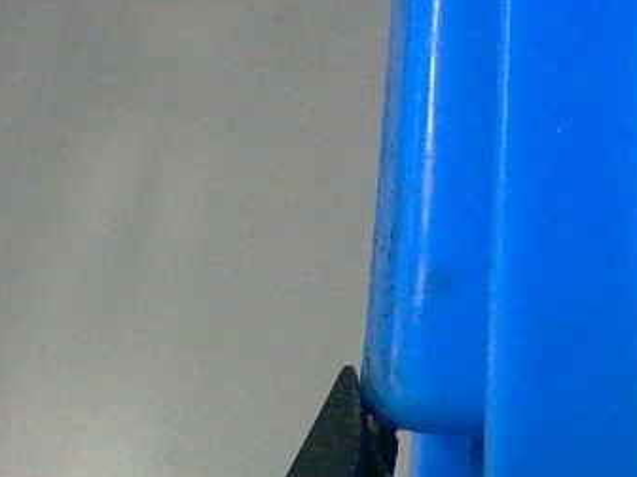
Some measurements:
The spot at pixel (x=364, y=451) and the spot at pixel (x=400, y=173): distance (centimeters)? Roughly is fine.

3 centimeters

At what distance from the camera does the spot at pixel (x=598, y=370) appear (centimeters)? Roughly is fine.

6 centimeters

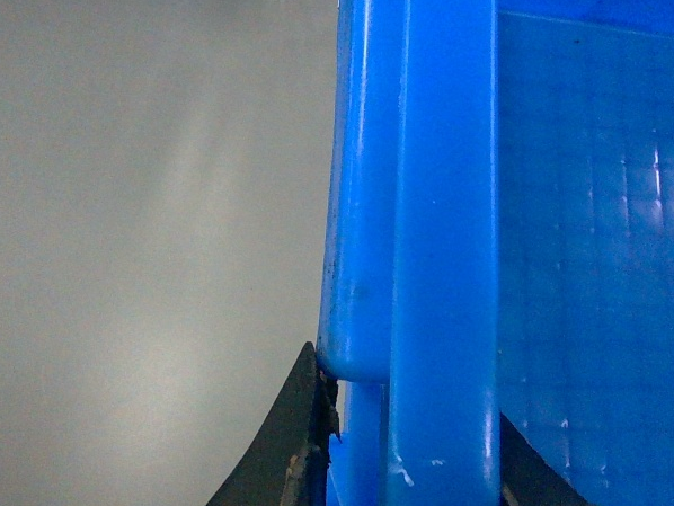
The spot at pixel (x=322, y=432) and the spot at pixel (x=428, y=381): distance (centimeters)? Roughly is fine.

2 centimeters

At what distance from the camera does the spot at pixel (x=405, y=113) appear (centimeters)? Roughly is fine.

7 centimeters

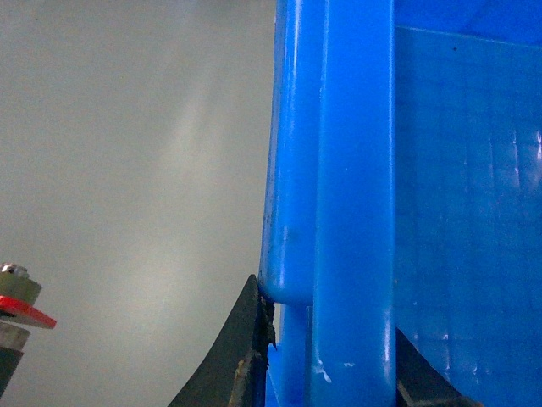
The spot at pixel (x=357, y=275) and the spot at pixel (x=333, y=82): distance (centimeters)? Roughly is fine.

4 centimeters

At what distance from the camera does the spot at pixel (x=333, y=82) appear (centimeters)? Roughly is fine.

7 centimeters

